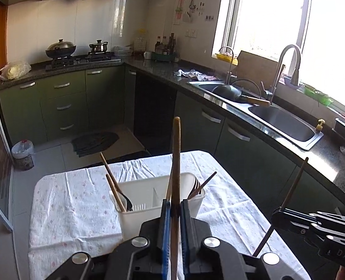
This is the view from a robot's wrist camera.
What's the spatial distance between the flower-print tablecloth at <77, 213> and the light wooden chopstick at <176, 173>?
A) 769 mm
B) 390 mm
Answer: B
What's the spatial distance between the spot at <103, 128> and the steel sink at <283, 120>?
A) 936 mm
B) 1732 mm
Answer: B
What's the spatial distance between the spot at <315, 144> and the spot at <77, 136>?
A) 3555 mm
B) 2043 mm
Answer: B
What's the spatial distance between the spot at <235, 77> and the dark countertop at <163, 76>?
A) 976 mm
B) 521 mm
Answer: B
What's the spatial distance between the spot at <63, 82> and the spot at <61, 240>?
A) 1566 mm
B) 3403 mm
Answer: A
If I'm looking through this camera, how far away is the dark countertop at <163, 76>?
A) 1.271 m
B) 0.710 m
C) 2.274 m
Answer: A
